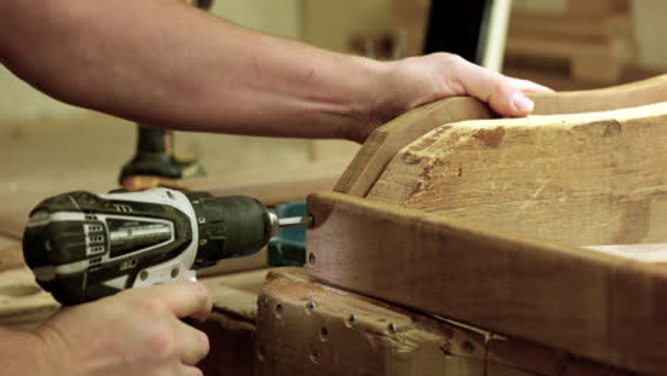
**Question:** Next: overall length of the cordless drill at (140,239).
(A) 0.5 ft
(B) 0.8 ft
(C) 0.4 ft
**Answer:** B

